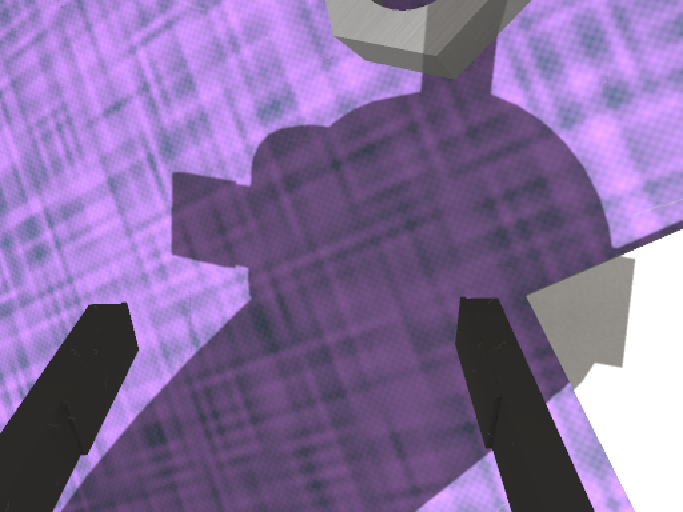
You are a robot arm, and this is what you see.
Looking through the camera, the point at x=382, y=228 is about 0.132 meters away.
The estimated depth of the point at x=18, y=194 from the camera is 0.177 meters.
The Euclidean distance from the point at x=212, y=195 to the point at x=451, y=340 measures 0.074 meters.
